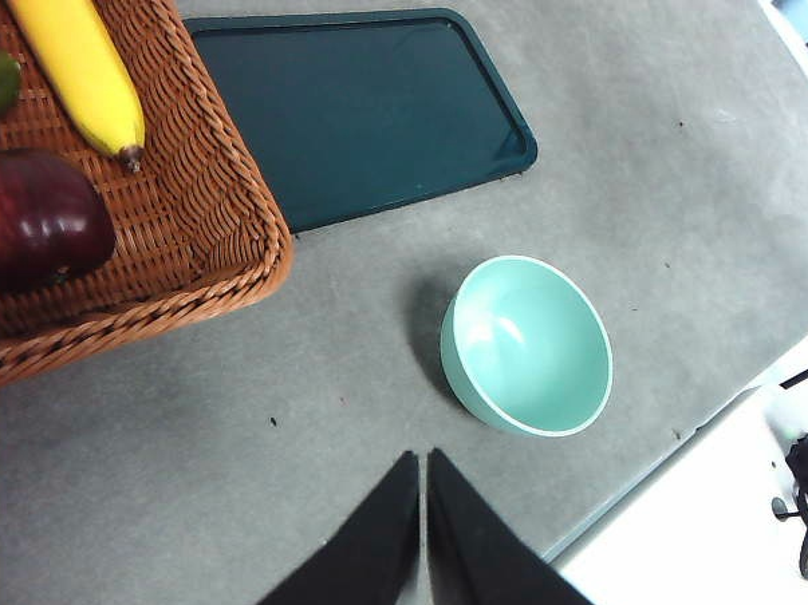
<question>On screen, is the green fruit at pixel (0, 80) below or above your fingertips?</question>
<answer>The green fruit at pixel (0, 80) appears above the fingertips in the shot.</answer>
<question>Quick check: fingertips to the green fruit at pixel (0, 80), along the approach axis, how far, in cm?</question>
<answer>The green fruit at pixel (0, 80): 21.2 centimetres.</answer>
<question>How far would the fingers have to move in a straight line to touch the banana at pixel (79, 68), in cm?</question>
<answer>That's about 30.9 centimetres.</answer>
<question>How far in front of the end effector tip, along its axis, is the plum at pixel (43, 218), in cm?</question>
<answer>16.0 centimetres forward.</answer>
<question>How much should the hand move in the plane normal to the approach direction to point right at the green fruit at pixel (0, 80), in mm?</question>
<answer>You'd move 207 millimetres to the left and 78 millimetres up.</answer>
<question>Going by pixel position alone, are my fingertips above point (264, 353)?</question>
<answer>No.</answer>
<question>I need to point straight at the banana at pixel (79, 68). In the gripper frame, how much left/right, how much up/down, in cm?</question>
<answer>In the end effector's frame, pointing the fingers straight at the banana at pixel (79, 68) calls for a shift of 18.0 centimetres to the left and 8.3 centimetres up.</answer>
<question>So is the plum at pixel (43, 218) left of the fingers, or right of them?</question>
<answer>It's left for the plum at pixel (43, 218).</answer>
